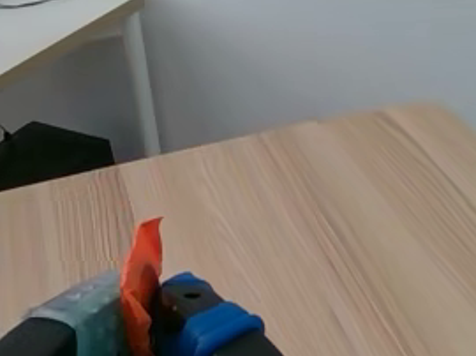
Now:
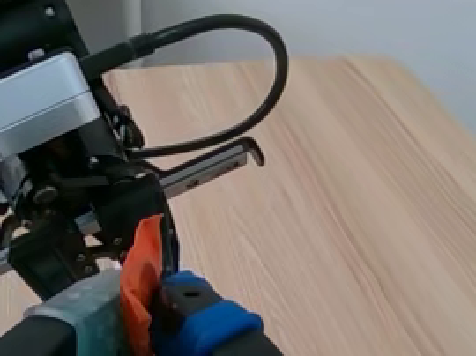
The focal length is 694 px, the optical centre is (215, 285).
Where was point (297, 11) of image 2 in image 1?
[315, 45]
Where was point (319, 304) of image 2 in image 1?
out of view
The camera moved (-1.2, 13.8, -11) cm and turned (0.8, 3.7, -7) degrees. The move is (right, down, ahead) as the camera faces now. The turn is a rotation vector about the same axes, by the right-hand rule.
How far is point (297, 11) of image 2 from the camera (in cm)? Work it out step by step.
Match in image 1: (315, 45)
Lens distortion: small
Corrected for the turn = (315, 45) rotated by (-0.8, -3.7, 7) degrees = (297, 69)
Shift in y = 69 - 11 = 58 px
Pixels from centre = 69 - 285 = -216 px
Depth = (focal length · move down - pixels from centre · move ahead) / shift = (694 · 13.8 - (-216) · (-11)) / 58 = (9577.2 - 2376) / 58 = 7201.2 / 58 = 124.2 cm
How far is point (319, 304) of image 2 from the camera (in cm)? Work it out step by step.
Match in image 1: out of view, so can't triangulate
Depth ≈ 58.1 cm
